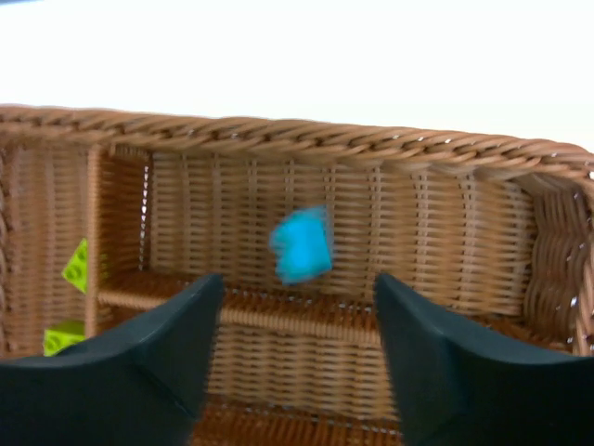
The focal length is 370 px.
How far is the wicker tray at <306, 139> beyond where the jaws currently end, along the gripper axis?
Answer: That'd be 2.9 inches.
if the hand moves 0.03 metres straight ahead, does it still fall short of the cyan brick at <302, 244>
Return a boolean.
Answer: True
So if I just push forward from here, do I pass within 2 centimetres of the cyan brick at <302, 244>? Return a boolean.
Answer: False
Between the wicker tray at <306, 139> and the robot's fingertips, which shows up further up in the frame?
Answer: In the frame, the wicker tray at <306, 139> appears further up.
